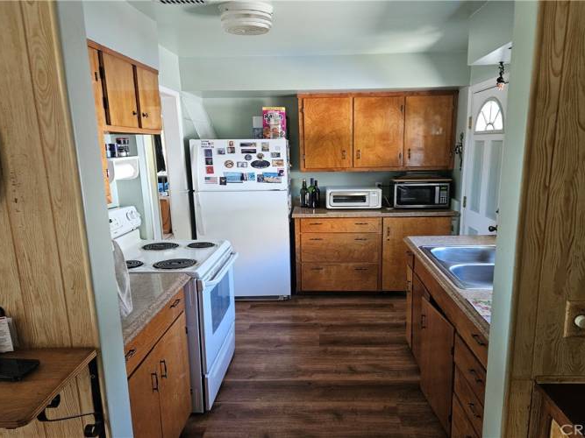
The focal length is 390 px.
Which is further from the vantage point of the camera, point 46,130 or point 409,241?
point 409,241

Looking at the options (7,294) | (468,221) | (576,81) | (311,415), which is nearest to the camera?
(576,81)

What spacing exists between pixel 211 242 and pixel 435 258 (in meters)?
1.55

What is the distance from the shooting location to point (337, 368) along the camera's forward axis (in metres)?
2.73

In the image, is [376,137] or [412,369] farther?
[376,137]

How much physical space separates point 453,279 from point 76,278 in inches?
62.2

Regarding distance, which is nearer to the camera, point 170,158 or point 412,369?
point 412,369

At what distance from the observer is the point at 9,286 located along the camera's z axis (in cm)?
108

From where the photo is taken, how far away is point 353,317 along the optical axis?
3.54m

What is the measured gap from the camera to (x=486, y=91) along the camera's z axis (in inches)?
121

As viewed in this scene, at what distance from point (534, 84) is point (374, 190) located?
3.10 meters

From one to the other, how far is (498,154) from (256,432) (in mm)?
2539

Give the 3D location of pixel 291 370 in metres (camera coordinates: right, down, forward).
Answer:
(0.00, 1.07, 2.72)

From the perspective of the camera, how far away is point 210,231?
12.6 ft

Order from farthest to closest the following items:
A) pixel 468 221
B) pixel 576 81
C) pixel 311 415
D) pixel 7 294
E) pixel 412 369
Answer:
1. pixel 468 221
2. pixel 412 369
3. pixel 311 415
4. pixel 7 294
5. pixel 576 81

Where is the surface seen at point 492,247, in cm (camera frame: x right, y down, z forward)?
(126, 18, 239)

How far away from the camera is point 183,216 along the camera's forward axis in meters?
3.90

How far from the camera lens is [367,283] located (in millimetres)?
3964

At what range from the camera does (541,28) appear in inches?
34.5

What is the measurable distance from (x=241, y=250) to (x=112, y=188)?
4.59ft

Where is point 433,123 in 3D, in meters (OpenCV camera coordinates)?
(1.41, -0.95, 3.81)

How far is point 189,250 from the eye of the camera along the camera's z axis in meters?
2.64

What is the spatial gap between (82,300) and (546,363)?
4.20 feet
